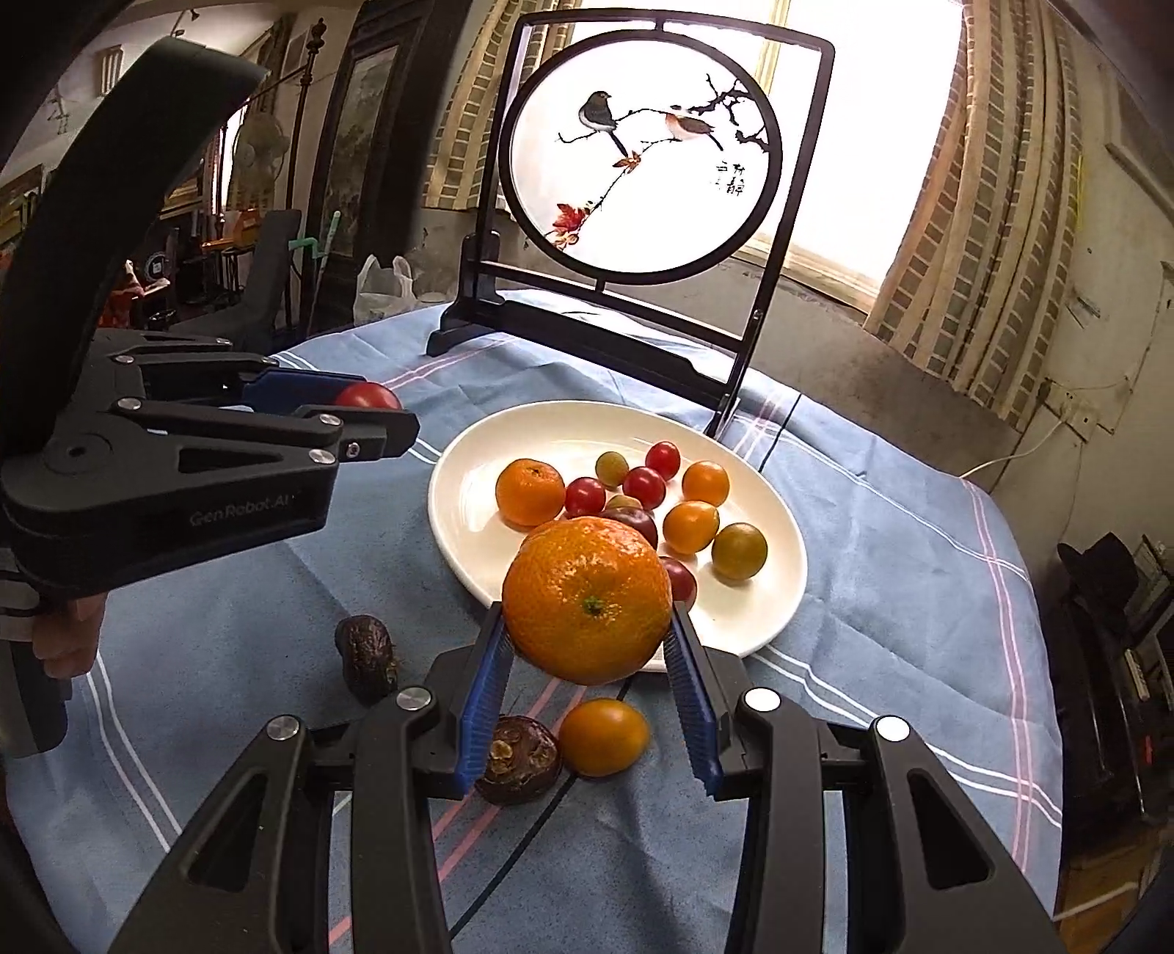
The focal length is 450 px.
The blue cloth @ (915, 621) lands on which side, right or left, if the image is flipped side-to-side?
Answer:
Left.
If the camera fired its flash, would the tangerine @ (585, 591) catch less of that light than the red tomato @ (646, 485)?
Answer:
No.
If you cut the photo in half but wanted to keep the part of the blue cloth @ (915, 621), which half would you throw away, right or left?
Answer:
Left.
